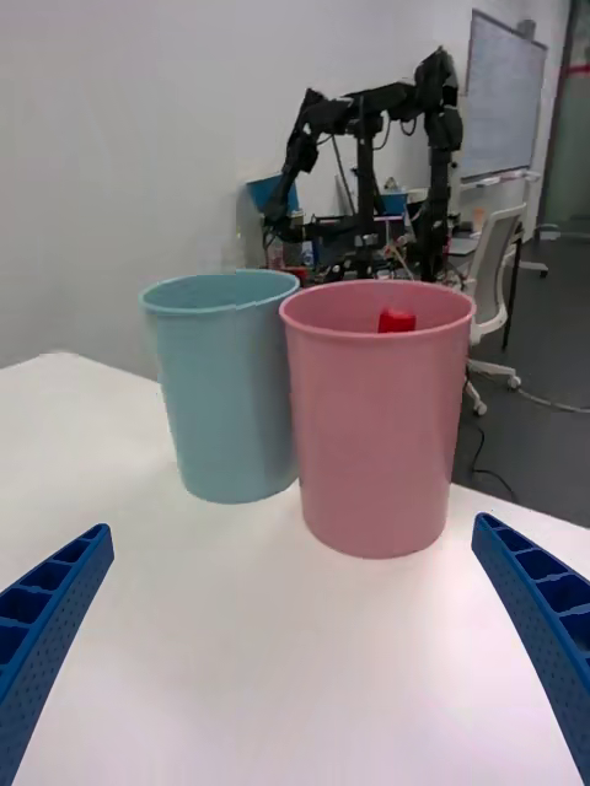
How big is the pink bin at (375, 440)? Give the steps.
Real size: about 26.5 cm
Edge pixels: (376, 281), (376, 556)
Size in pixels = 556 - 281 = 275 px
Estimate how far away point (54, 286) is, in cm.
149.2
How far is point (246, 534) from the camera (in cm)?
48.5
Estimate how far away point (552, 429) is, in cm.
211.5
